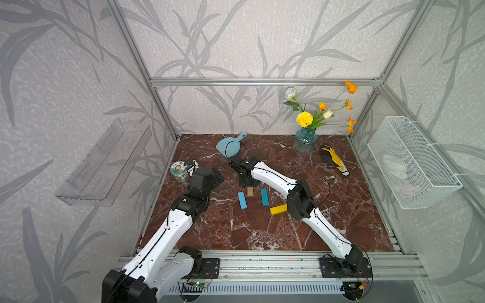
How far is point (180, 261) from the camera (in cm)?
59.2
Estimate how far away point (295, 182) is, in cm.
66.0
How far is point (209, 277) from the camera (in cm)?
72.6
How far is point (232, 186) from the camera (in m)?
0.999
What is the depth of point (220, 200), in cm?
94.3
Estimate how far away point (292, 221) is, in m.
0.880
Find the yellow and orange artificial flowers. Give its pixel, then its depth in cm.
(305, 118), 89.0 cm
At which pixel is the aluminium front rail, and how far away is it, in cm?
(269, 266), 76.7 cm
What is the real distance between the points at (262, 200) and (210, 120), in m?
0.603
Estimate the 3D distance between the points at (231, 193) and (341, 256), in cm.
55.7
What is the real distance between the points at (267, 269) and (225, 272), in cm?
17.2
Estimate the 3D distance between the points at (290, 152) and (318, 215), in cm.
53.8
